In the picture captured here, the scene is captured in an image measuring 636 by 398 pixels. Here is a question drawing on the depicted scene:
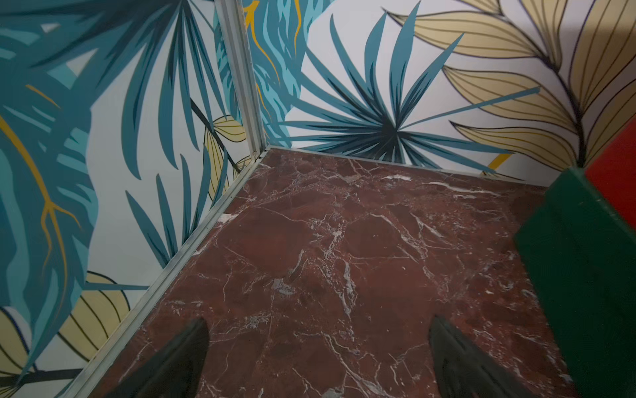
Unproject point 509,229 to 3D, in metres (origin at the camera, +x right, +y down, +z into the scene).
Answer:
(0.296, 0.045, 0.343)

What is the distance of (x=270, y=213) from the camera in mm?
373

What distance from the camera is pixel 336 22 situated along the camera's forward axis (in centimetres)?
37.5

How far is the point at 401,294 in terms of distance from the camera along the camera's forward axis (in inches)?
10.84

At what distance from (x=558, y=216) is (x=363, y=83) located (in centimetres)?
33.7

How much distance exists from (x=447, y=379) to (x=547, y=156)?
1.737 ft

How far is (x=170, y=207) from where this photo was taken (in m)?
0.355

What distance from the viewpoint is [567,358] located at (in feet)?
0.735

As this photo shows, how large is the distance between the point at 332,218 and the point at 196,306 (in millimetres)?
215

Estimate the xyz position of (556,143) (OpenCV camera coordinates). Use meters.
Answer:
(0.434, -0.093, 0.402)

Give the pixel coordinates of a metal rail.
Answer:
[192,248]

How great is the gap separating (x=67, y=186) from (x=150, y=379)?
10.54 inches

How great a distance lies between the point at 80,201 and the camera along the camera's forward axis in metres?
0.236

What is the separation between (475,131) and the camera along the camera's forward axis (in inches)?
16.70

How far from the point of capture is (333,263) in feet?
1.002

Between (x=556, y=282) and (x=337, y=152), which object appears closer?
(x=556, y=282)

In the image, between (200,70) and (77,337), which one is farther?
(200,70)

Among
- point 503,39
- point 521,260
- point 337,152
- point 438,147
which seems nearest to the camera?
point 521,260
